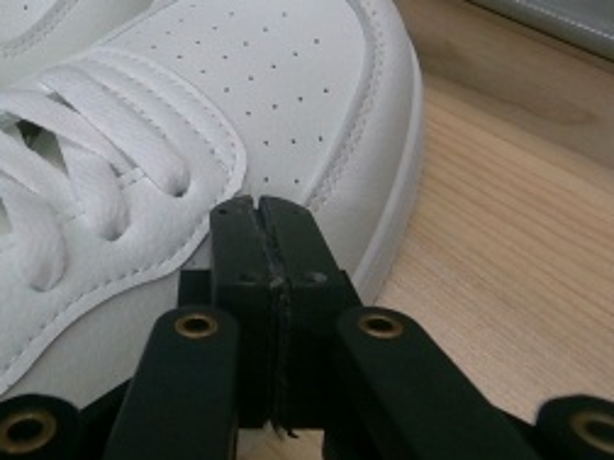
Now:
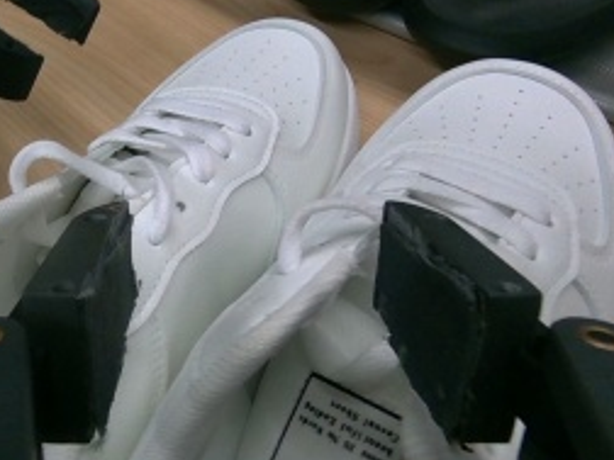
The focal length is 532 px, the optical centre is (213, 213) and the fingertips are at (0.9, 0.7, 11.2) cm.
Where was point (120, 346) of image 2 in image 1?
out of view
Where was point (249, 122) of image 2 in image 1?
out of view
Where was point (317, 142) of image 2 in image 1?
[49, 37]
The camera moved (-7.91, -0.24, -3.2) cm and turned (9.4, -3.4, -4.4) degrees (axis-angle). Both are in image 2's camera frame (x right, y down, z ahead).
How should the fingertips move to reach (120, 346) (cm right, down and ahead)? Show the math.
Match in image 1: out of view, so can't triangulate
Depth by eye ≈ 9.1 cm
Right of the camera = (x - centre x) × depth / focal length = (120 - 213) × 9.1 / 532 = -1.6 cm
Down from the camera = (y - centre y) × depth / focal length = (346 - 213) × 9.1 / 532 = 2.3 cm
From the fingertips = (right, down, depth) - fingertips = (-1.6, 2.3, 9.1) - (0.9, 0.7, 11.2) = (-2.5, 1.6, -2.1) cm
Is that point where the fingertips would close? maybe
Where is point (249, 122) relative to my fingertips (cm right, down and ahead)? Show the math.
Match in image 1: out of view, so can't triangulate
Depth by eye ≈ 18.7 cm
Right of the camera = (x - centre x) × depth / focal length = (249 - 213) × 18.7 / 532 = 1.3 cm
Down from the camera = (y - centre y) × depth / focal length = (122 - 213) × 18.7 / 532 = -3.2 cm
From the fingertips = (right, down, depth) - fingertips = (1.3, -3.2, 18.7) - (0.9, 0.7, 11.2) = (0.4, -3.9, 7.5) cm
Is that point where the fingertips would close? no
